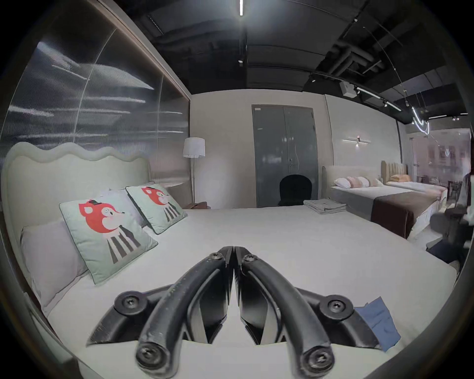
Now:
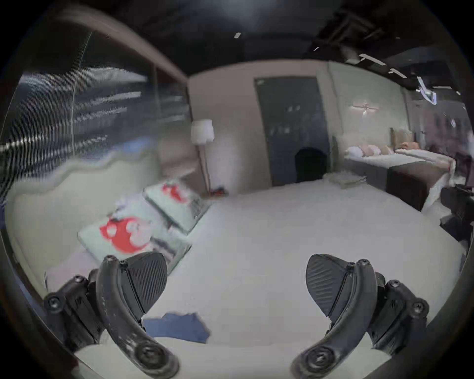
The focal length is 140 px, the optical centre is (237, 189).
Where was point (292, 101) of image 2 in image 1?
[286, 129]
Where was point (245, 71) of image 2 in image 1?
[245, 96]
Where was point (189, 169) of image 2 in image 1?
[178, 183]
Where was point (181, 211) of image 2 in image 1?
[156, 211]
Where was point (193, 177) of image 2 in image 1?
[181, 191]
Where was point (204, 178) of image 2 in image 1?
[191, 194]
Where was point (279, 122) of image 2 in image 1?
[271, 148]
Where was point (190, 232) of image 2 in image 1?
[161, 233]
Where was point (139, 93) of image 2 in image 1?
[144, 101]
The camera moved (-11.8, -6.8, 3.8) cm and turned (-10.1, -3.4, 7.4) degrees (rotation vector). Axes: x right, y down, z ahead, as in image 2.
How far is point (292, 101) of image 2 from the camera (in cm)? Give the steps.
In image 1: (286, 129)
Lens distortion: too large to triangulate
Estimated depth ≈ 236.9 cm
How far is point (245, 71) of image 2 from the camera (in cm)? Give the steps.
In image 1: (245, 96)
Lens distortion: too large to triangulate
Estimated depth ≈ 223.4 cm
